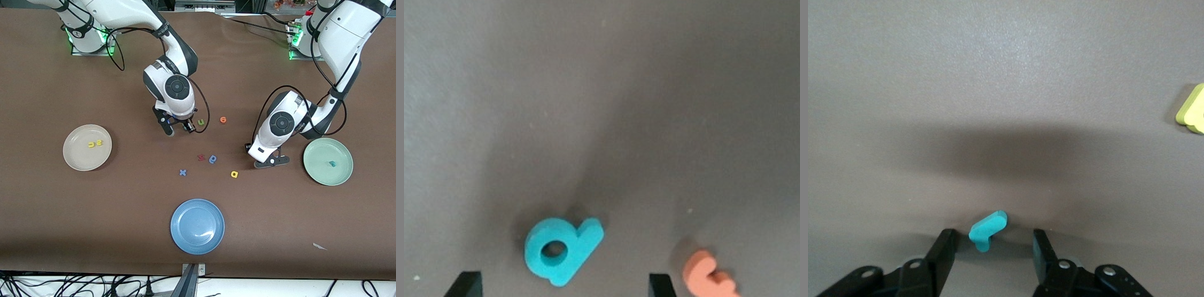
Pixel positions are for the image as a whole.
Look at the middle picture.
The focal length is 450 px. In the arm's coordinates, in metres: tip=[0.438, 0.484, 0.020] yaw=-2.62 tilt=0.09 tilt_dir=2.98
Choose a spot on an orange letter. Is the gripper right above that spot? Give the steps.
Orange letter: at (712, 279)
Where the gripper would land: (567, 269)
Gap right in the picture ≈ 0.064 m
Gap up in the picture ≈ -0.011 m
Picture right, in the arm's axes = (cos(yaw), sin(yaw)) = (cos(-2.62), sin(-2.62)) = (-0.867, -0.498)
Picture up, in the arm's axes = (-sin(yaw), cos(yaw)) = (0.498, -0.867)
Move = gap right * picture right + gap up * picture up = 0.064 * (-0.867, -0.498) + (-0.011) * (0.498, -0.867) = (-0.061, -0.022) m
Target = tip + move = (0.438, 0.484) + (-0.061, -0.022) = (0.377, 0.462) m
Length of the move = sqrt((-0.061)^2 + (-0.022)^2) = 0.065 m
Lined up (within 0.02 m)? 0.065 >= 0.02, so no
